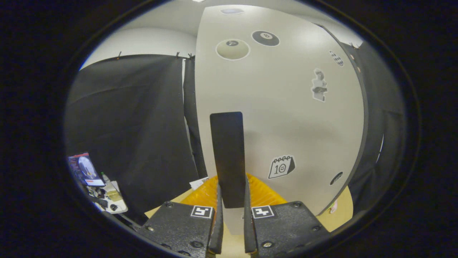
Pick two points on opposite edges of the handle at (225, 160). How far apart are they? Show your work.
Actual size ≈ 3.0 cm
Opposite edges: (215, 161), (244, 159)
Apparent size = √((244 − 215)² + (161 − 159)²) = 29 px
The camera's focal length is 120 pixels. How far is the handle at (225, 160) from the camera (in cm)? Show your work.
Depth = focal length × actual size ÷ apparent size = 120 × 3.0 ÷ 29 = 12.4 cm
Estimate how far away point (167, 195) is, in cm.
90.3
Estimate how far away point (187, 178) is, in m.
1.159
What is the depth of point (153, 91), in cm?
86.1
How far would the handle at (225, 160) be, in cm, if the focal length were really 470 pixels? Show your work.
Depth = focal length × actual size ÷ apparent size = 470 × 3.0 ÷ 29 = 48.6 cm
